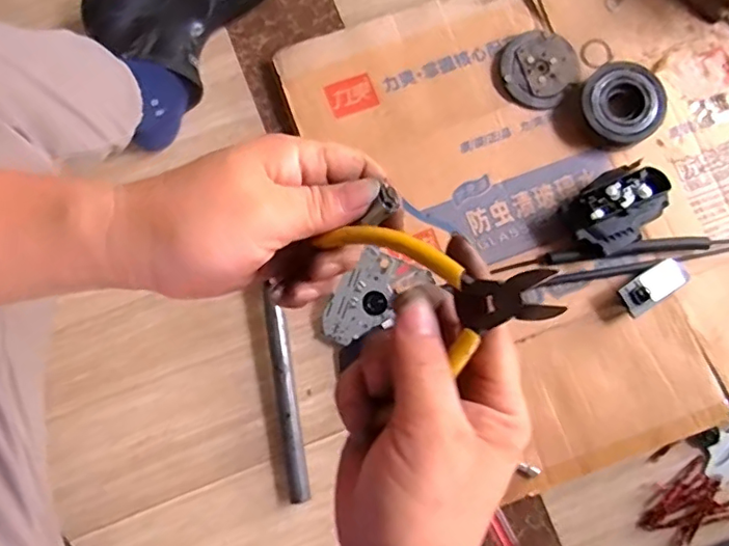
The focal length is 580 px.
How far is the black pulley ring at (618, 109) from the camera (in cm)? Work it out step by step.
Edge pixels: (580, 104), (667, 104)
True size ~ 11.3 cm
Size in pixels = 667 - 580 = 87 px
Distance from the camera = focal length * true size / size in pixels = 580 * 11.3 / 87 = 75.3 cm
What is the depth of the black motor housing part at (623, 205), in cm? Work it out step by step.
Edge pixels: (580, 242), (657, 168)
True size ~ 13.0 cm
Size in pixels = sqrt((657 - 580)**2 + (242 - 168)**2) = 107 px
Distance from the camera = focal length * true size / size in pixels = 580 * 13.0 / 107 = 70.5 cm
